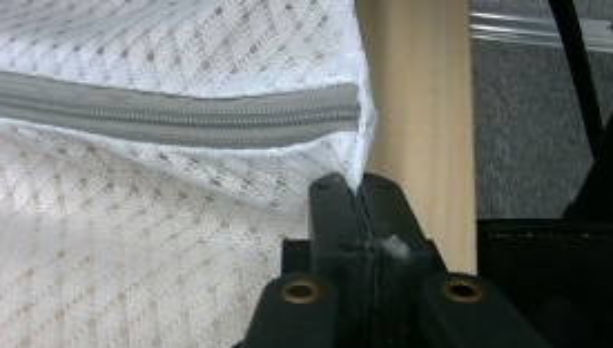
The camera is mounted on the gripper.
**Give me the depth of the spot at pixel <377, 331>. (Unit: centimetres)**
7.6 centimetres

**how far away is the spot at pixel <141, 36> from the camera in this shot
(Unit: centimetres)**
15.7 centimetres

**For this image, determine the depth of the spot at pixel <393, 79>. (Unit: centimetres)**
15.8 centimetres

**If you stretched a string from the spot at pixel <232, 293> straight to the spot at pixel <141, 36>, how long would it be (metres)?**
0.096 metres

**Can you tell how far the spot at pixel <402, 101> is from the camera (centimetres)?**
15.4 centimetres

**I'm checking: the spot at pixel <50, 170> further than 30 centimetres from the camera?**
no

